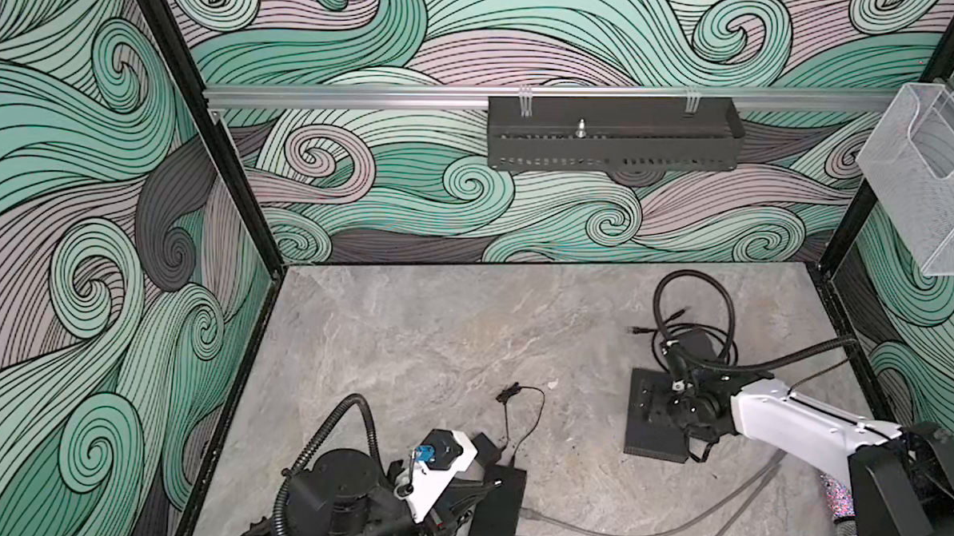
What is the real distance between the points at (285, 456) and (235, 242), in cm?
44.8
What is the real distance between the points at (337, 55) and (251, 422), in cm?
63.3
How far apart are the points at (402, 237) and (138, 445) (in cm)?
61.3
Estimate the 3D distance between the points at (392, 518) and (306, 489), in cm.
11.3
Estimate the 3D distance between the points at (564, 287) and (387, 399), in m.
0.430
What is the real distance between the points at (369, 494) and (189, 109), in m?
0.811
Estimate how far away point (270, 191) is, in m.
1.163
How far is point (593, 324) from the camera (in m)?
1.144
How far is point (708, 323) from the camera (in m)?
1.157
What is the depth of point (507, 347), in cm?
111.3
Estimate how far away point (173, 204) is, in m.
0.937
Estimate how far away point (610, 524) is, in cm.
88.9
